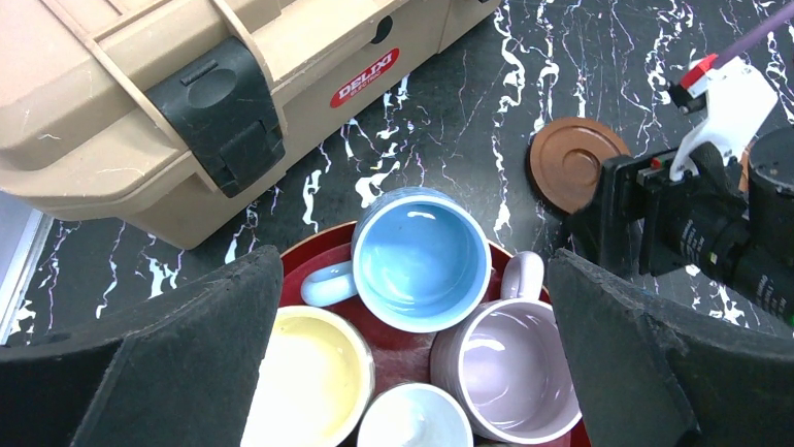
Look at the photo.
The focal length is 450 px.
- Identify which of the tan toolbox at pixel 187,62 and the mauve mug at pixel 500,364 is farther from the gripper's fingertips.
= mauve mug
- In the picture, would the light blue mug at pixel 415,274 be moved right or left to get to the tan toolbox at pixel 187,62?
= left
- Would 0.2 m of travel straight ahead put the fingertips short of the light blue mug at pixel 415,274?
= no
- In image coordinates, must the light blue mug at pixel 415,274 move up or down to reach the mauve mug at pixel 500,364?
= down
